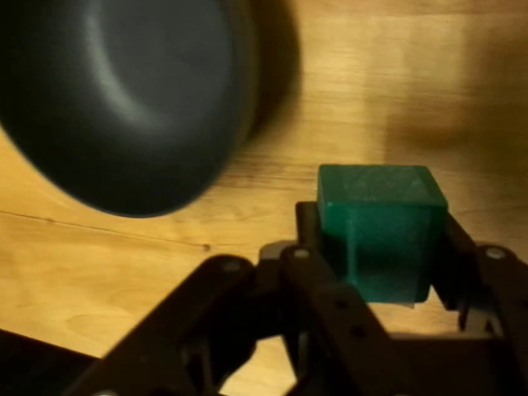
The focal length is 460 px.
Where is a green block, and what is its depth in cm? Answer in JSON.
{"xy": [382, 234], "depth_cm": 14.2}
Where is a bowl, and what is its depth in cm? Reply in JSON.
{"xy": [159, 79], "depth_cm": 29.9}
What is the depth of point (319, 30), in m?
0.26
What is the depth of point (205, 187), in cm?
24.4
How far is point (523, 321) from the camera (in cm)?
9.1
